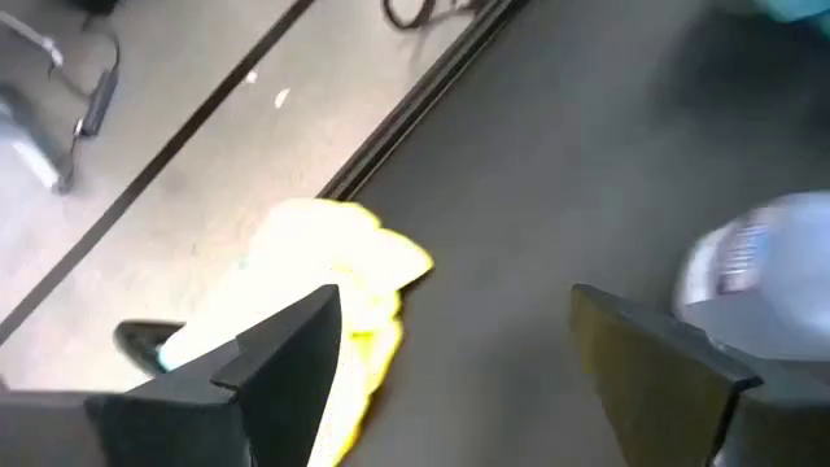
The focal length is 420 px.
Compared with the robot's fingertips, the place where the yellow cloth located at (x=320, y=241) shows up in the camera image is higher.
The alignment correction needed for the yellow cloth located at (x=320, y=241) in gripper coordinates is 9.4 cm left and 7.0 cm down.
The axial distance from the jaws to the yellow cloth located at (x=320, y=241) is 23.8 cm.
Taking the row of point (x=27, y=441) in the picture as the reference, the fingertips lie above it.
